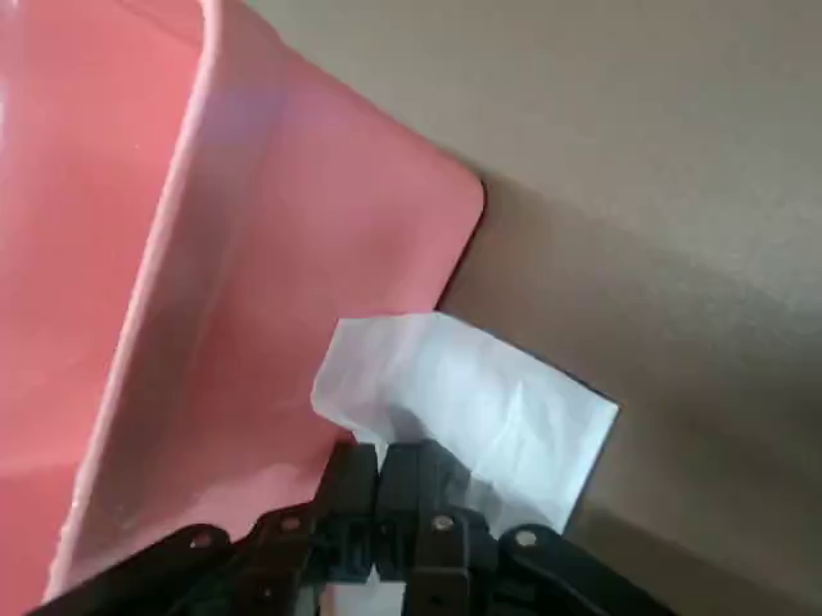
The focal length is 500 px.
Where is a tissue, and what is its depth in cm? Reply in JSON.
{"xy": [478, 404], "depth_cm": 15.7}
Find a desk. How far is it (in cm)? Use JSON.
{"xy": [667, 179], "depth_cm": 13.2}
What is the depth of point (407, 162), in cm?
12.8
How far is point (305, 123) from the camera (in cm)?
9.9
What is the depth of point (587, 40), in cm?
14.8
